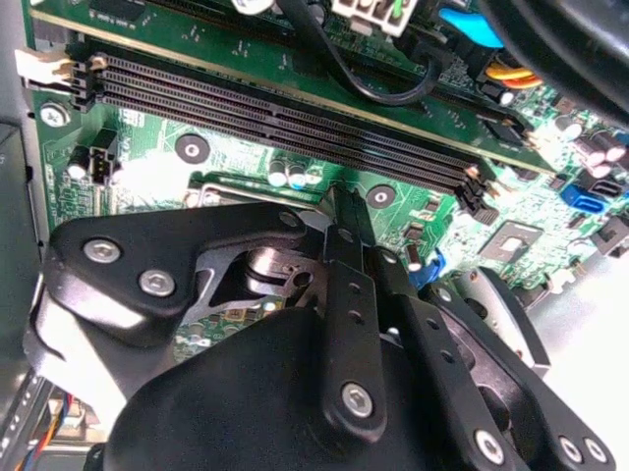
By my estimate, point <283, 83> is 9.0 cm from the camera.
By my estimate, point <29, 417> is 20.3 cm from the camera.
The distance between the camera and point <518, 388> comes out to 9.3 cm.
Between point <29, 417> and point <86, 207>, the distance is 13.2 cm.
Comparing how far point <606, 133> and point <378, 359> are from the camera, the nearer is point <378, 359>.
Given point <86, 207> and point <537, 70>, the farther one from the lens is point <86, 207>.
In the real scene, point <518, 388> and point <537, 70> are separated by 7.2 cm, point to point.
The distance from point <378, 359> to point <283, 83> is 6.4 cm.
